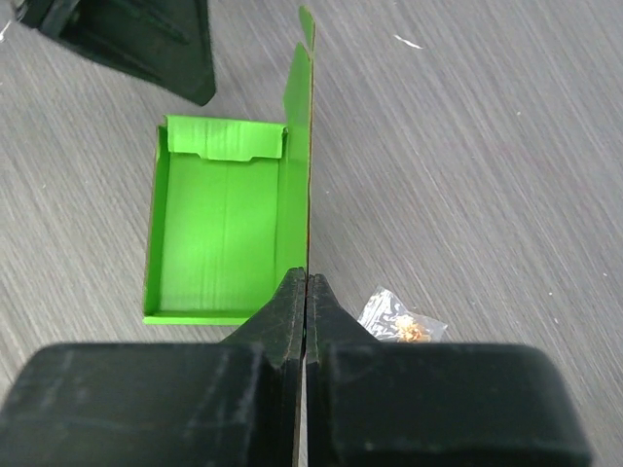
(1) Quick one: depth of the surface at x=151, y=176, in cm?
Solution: approximately 25.7 cm
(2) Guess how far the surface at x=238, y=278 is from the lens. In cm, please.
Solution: approximately 25.2 cm
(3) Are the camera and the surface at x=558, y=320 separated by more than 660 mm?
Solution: no
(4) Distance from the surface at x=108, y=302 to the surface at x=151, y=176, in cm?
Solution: approximately 8.6 cm
